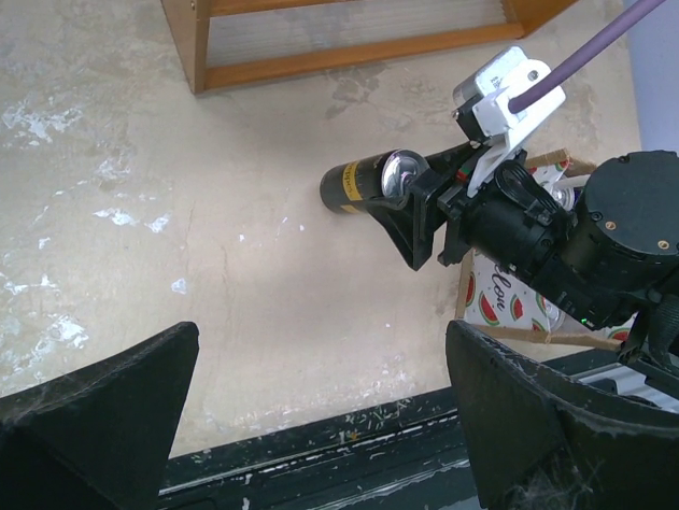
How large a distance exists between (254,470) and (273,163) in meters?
0.352

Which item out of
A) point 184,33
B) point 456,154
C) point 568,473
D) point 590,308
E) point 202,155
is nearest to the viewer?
point 568,473

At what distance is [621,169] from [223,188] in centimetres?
38.4

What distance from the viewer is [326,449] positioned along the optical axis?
497mm

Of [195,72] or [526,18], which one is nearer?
[195,72]

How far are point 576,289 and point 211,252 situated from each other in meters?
0.357

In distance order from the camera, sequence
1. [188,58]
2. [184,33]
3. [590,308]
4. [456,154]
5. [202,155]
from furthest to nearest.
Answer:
[202,155], [188,58], [184,33], [456,154], [590,308]

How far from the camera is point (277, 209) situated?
49.2 centimetres

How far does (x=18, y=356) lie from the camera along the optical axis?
1.307ft

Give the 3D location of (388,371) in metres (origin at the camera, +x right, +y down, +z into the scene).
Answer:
(0.063, 0.149, 0.530)

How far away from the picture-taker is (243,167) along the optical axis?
48.2 centimetres

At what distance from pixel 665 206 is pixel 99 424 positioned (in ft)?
0.771

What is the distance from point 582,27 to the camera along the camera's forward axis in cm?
68.2

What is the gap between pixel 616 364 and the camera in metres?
0.671

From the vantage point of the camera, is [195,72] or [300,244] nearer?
[195,72]

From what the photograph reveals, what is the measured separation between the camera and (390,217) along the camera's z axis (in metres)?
0.353

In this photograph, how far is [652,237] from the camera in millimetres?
186

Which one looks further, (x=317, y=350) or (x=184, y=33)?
(x=317, y=350)

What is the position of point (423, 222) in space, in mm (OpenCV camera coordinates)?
(58, -22, 287)

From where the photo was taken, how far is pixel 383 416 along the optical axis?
20.67 inches

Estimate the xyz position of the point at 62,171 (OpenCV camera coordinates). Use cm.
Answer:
(-27.8, -8.4, 42.0)

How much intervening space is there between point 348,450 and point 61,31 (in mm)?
554

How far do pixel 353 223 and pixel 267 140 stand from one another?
0.468 ft
